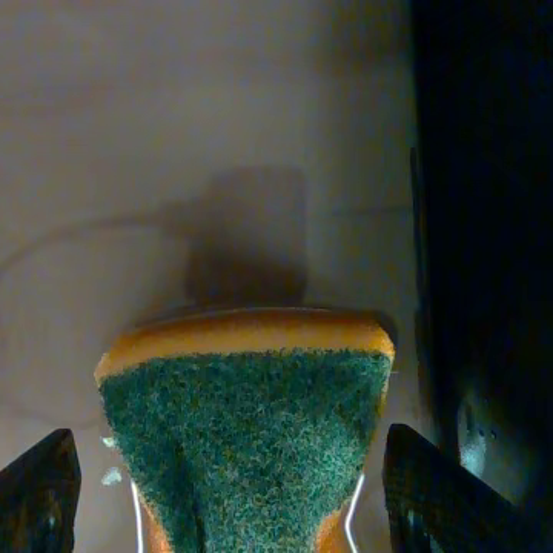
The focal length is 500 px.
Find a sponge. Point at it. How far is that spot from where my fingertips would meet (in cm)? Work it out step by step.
Where the fingertips would meet: pixel (232, 454), depth ≈ 9.5 cm
Sponge: pixel (241, 390), depth ≈ 8.5 cm
Ahead = object depth − fingertip depth = 8.5 − 9.5 = -1.0 cm
Right of the fingertips ≈ 0.2 cm
Down from the fingertips ≈ -1.4 cm
Distance = √(ahead² + right² + down²) = √((-1.0)² + 0.2² + (-1.4)²) = 1.7 cm
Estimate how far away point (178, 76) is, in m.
0.110
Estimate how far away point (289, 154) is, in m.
0.110
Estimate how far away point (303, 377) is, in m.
0.085
